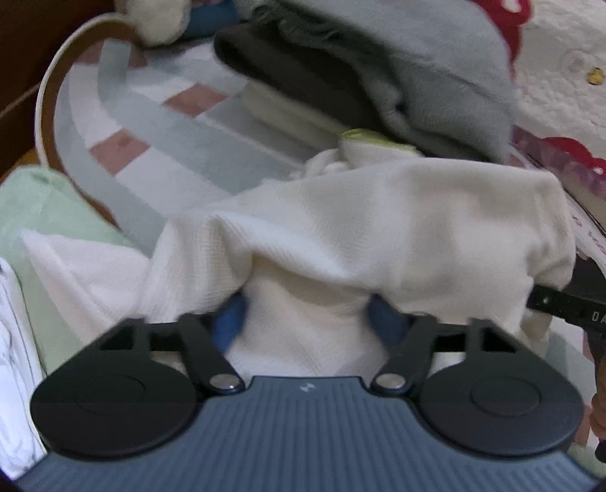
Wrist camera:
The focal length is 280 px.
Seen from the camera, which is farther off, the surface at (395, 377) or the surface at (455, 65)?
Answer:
the surface at (455, 65)
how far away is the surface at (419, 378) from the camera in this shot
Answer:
2.5 inches
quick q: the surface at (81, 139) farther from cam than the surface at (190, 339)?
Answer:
yes
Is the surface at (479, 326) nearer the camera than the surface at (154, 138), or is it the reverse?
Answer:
the surface at (479, 326)
